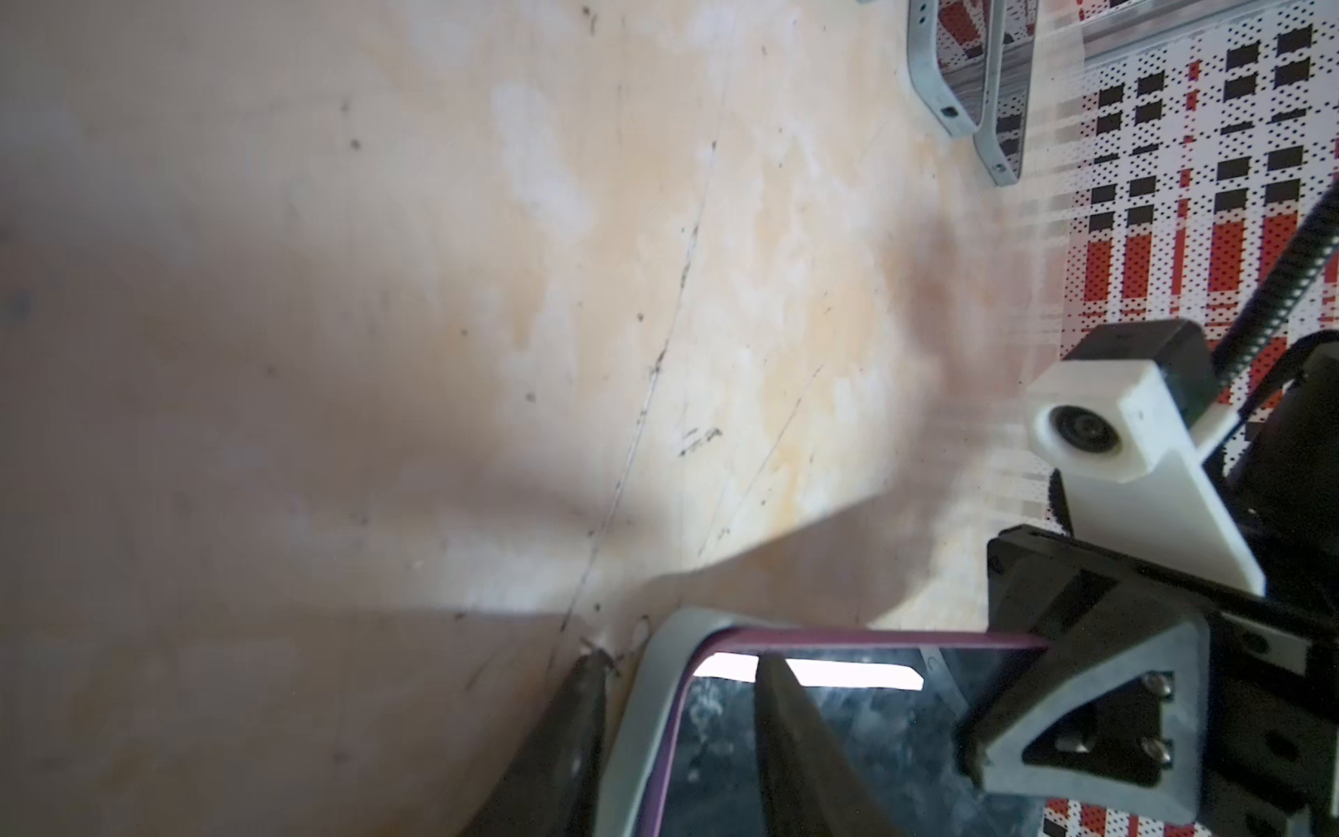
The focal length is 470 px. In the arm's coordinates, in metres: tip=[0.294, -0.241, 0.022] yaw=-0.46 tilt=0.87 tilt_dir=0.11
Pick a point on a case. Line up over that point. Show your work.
Case: pixel (644, 697)
Spot straight below the gripper: (648, 669)
Offset right in the picture ≈ 0.000 m
Offset up in the picture ≈ -0.007 m
Picture right, in the arm's axes = (cos(yaw), sin(yaw)) = (cos(-0.46), sin(-0.46)) = (0.896, -0.444)
Picture up, in the arm's axes = (-sin(yaw), cos(yaw)) = (0.444, 0.896)
Move = offset right × picture right + offset up × picture up = 0.000 × (0.896, -0.444) + (-0.007) × (0.444, 0.896) = (-0.003, -0.006) m
Goal = tip + move = (0.294, -0.241) + (-0.003, -0.006) = (0.291, -0.247) m
Distance to move = √((-0.003)² + (-0.006)²) = 0.007 m
Lined up before moving (within 0.02 m)? 0.007 < 0.02, so yes
